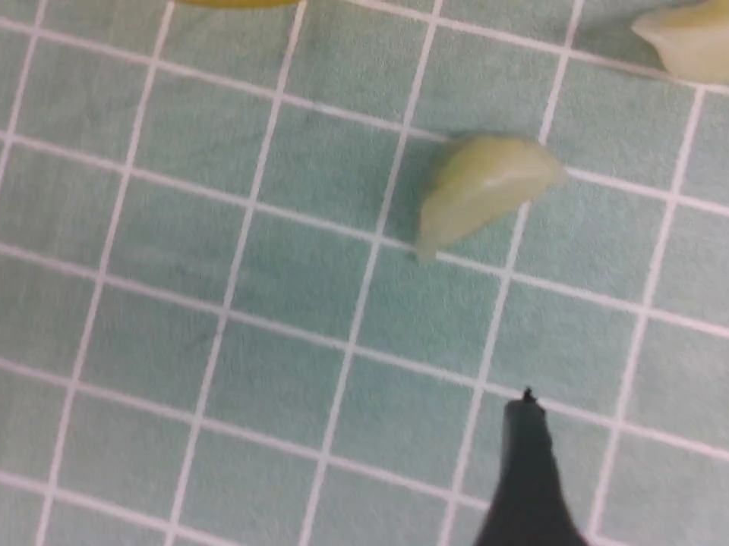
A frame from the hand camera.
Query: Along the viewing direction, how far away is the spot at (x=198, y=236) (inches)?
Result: The camera is 10.3 in from the spot at (x=198, y=236).
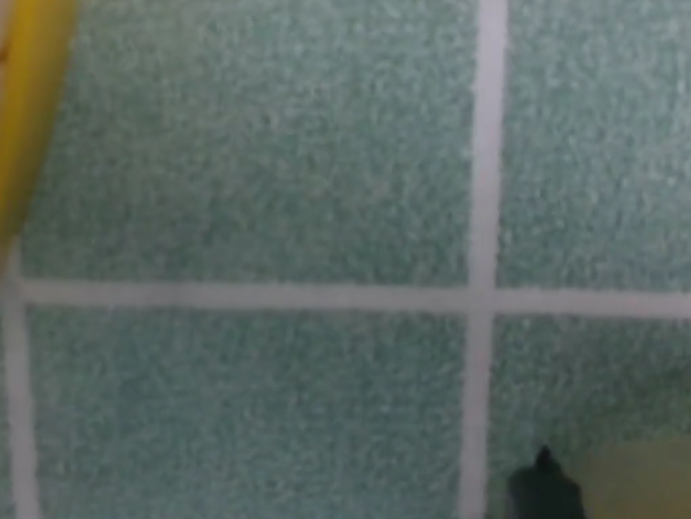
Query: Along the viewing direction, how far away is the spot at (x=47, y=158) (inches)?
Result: The camera is 4.8 in from the spot at (x=47, y=158).
